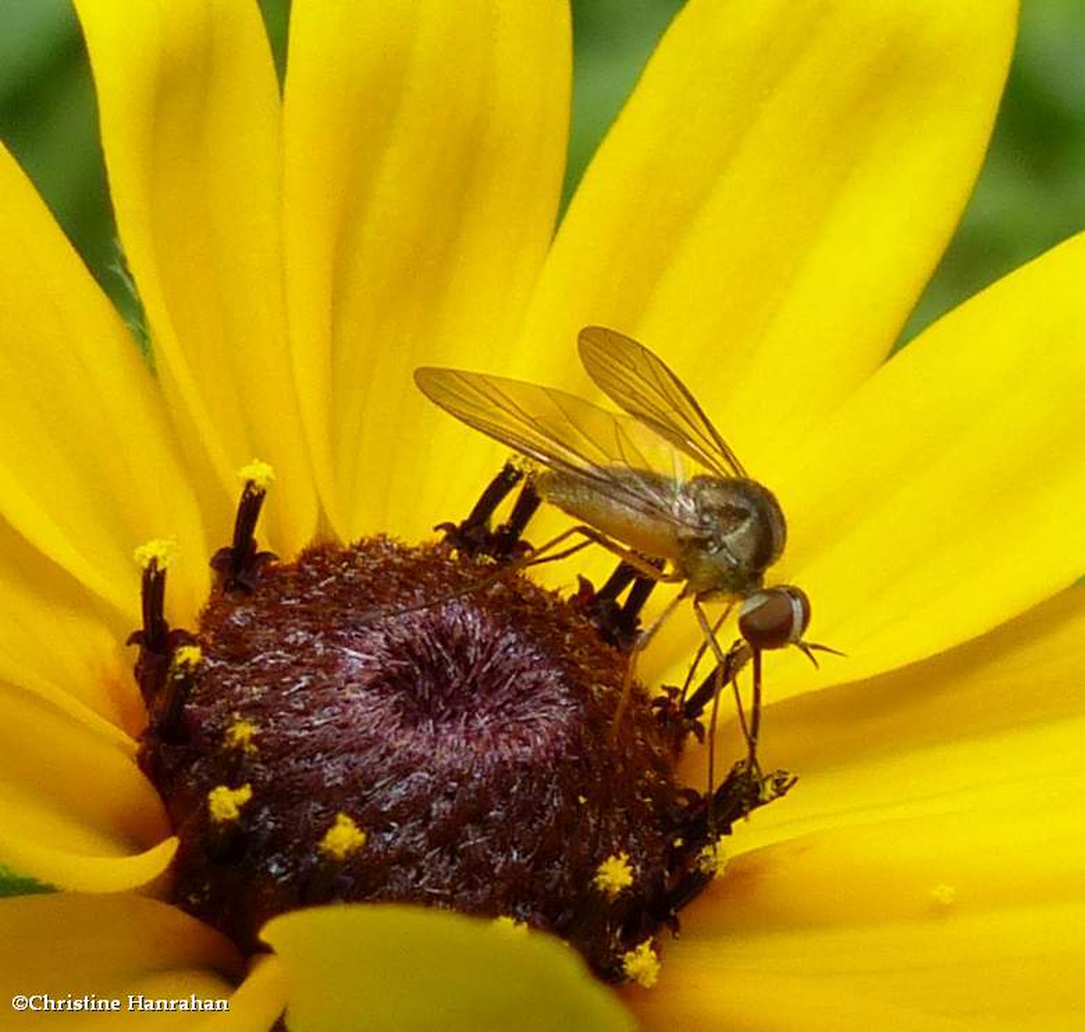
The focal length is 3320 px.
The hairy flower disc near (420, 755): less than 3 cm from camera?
Nope.

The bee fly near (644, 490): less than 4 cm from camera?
Nope.

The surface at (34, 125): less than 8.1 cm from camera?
Nope.

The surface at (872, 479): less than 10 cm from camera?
Yep.

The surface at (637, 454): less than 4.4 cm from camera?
Nope.

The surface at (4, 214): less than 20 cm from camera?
Yep.

